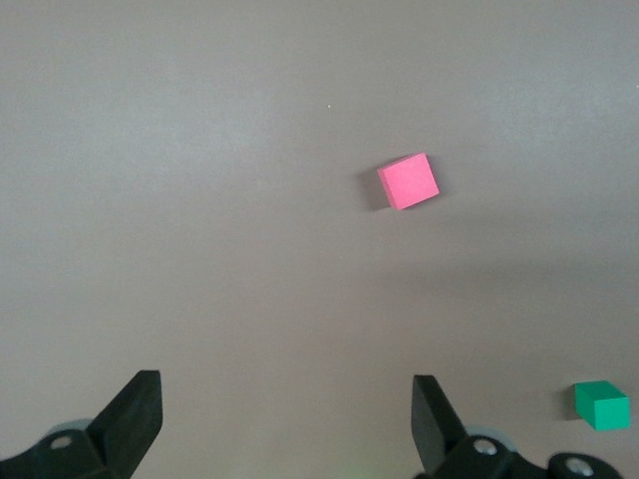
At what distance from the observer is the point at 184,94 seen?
61.2 centimetres

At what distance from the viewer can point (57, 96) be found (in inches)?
24.25

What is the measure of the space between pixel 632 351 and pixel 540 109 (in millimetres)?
403

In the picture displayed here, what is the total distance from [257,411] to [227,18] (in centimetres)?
60.1

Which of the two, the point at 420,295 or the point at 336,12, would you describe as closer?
the point at 336,12

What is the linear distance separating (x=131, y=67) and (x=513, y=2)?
54.5cm

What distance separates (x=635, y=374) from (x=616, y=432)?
10.0cm

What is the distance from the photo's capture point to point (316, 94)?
60.9cm

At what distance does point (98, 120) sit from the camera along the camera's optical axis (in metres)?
0.621

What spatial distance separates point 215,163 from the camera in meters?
0.628

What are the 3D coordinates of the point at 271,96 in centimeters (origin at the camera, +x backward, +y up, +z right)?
(-61.1, 20.6, -6.9)

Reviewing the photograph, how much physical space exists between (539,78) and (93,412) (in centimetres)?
86.3

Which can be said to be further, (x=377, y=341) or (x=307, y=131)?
(x=377, y=341)

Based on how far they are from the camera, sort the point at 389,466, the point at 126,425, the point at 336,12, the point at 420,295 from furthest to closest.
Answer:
the point at 389,466 → the point at 420,295 → the point at 336,12 → the point at 126,425

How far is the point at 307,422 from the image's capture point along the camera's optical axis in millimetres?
695

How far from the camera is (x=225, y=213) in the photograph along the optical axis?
0.640 meters

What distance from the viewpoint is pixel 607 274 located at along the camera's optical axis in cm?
64.5

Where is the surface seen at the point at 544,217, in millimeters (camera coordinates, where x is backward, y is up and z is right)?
(-632, 33, 333)

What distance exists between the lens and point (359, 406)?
68.9cm

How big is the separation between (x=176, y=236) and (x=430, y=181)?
1.247 ft

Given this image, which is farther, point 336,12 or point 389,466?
point 389,466

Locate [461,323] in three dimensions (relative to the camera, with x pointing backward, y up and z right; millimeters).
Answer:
(-662, -129, 219)

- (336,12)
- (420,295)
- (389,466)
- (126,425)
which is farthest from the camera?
(389,466)
